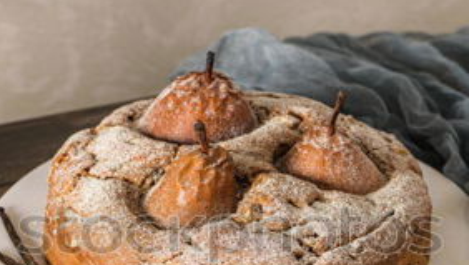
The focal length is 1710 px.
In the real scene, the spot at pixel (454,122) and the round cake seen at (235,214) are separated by 28.9 centimeters, point to point.
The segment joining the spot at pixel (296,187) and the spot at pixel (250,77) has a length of 25.7 centimeters.
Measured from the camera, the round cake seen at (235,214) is 104.9 centimeters away.
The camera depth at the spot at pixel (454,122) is 127.4 centimeters.
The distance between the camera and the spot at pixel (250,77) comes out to 130.3 centimeters.
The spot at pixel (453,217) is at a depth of 115.9 centimeters.
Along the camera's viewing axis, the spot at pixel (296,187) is 106.4 centimeters out.
